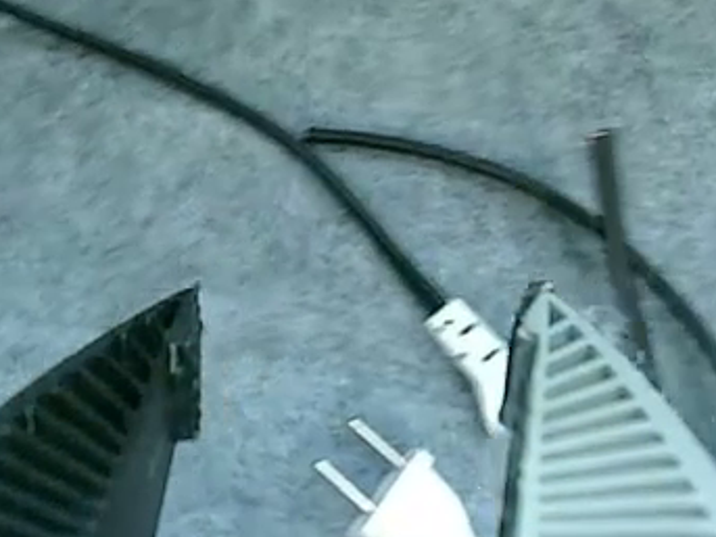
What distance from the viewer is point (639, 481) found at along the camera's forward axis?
0.327 feet

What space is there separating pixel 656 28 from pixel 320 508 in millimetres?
133

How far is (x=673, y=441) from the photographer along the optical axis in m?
0.105

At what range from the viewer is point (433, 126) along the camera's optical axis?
0.717ft

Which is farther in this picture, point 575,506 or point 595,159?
point 595,159

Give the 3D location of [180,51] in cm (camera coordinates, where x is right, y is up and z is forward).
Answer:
(-4.2, 5.2, 21.9)

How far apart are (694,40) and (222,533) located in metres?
0.156

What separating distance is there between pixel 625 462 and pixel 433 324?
0.382 feet

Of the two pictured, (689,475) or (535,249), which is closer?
(689,475)

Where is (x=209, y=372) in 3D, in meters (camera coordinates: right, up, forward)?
(-0.036, -0.025, 0.227)

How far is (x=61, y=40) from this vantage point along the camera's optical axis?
8.66 inches

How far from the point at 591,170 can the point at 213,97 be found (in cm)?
8.7

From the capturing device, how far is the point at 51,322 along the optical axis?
227mm

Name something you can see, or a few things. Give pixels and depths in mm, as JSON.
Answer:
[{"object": "white two-prong plug", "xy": [412, 512], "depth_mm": 217}]

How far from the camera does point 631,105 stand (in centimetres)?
21.6

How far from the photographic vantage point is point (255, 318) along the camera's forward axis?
0.737 feet

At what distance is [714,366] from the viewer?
0.218 meters

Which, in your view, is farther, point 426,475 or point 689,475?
point 426,475
